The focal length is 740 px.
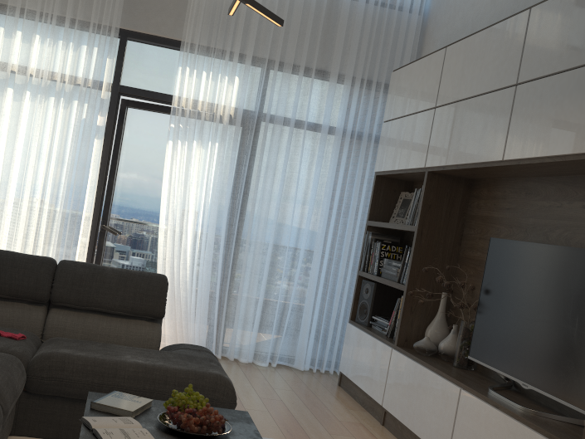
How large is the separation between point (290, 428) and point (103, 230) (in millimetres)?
2614

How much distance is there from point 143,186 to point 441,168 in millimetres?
2664

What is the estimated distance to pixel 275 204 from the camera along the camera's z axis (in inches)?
235

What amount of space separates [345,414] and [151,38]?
130 inches

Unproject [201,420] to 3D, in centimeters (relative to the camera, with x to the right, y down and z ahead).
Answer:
(-34, 75, 272)

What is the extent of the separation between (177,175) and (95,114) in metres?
0.80

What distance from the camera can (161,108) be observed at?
20.0 feet

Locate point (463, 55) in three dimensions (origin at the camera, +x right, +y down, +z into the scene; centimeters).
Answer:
(102, -99, 453)

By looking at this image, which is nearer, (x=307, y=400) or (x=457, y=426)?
(x=457, y=426)

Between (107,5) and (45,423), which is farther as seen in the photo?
(107,5)

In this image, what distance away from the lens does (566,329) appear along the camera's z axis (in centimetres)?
339

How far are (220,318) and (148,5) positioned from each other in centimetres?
256

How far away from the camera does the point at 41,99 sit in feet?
18.1

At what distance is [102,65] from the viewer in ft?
18.8

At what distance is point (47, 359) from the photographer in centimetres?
333

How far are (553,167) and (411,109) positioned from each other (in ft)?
5.70

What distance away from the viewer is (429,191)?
15.7 feet

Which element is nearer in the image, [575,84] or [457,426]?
[575,84]

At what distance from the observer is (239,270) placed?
19.5 feet

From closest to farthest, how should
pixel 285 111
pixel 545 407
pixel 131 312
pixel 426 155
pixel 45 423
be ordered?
1. pixel 45 423
2. pixel 545 407
3. pixel 131 312
4. pixel 426 155
5. pixel 285 111

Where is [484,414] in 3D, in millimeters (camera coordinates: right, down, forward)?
(915, 934, 3559)

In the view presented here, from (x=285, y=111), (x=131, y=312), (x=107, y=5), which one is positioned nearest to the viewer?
(x=131, y=312)

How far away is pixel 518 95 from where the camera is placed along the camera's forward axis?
12.5 feet
